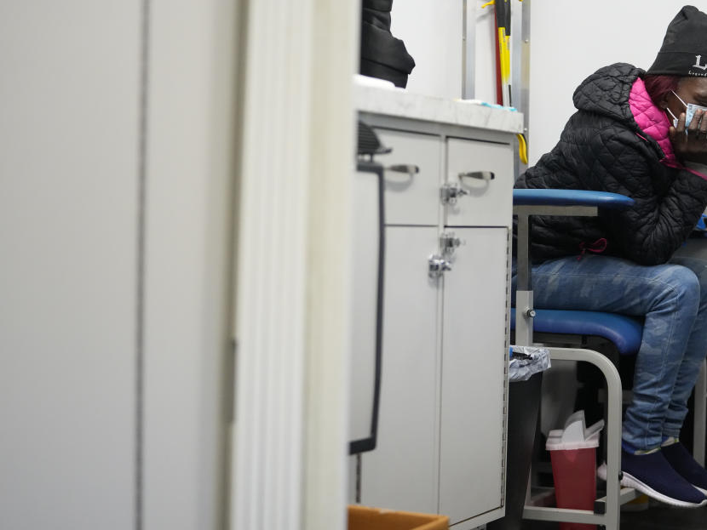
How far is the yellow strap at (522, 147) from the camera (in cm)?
445.2
